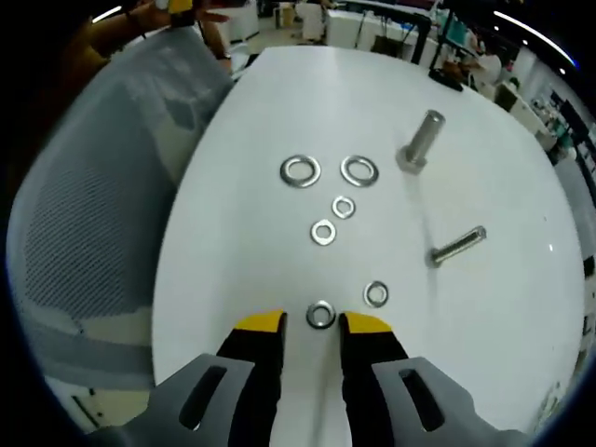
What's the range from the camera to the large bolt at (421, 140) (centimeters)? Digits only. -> 13.9
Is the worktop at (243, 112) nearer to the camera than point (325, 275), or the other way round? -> point (325, 275)
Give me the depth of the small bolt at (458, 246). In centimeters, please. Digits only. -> 10.4
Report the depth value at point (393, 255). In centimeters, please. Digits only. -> 13.8
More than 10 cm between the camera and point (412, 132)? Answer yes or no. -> Yes
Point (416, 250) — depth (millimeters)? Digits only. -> 139
